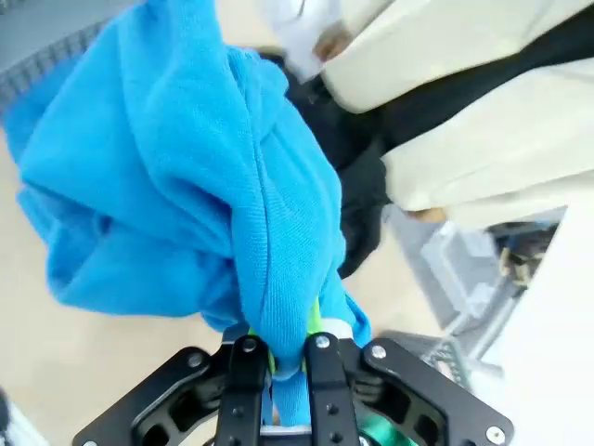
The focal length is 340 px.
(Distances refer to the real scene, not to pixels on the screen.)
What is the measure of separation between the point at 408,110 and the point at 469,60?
14.0 centimetres

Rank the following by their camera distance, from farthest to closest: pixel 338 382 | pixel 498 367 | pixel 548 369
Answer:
pixel 498 367, pixel 548 369, pixel 338 382

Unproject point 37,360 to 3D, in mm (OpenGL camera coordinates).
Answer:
(-322, -163, -307)

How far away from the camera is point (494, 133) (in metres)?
0.435

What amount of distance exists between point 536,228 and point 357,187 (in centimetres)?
181.2

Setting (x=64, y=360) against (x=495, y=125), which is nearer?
(x=64, y=360)

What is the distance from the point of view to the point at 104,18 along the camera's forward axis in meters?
0.240

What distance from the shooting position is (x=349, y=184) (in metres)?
0.409

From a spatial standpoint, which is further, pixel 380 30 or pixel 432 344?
pixel 380 30

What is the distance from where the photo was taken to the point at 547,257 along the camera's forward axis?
763mm

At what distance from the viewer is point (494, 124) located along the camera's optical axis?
42.6 cm

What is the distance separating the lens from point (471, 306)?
5.611 ft

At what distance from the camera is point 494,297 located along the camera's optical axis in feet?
6.306

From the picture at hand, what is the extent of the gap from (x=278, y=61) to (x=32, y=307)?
44.4cm

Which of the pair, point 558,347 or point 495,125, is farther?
point 558,347

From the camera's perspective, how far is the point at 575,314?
2.857ft

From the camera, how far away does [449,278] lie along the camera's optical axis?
1653 mm

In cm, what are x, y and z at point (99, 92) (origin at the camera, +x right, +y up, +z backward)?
(-6.9, 4.8, -9.7)

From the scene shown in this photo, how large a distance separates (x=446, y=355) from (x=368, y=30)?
52.5 cm

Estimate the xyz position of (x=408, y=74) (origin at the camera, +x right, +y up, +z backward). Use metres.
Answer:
(0.176, 0.244, -0.480)

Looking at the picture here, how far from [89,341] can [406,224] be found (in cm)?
159.1

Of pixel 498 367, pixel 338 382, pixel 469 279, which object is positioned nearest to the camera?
pixel 338 382

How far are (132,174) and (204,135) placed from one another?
2.8cm
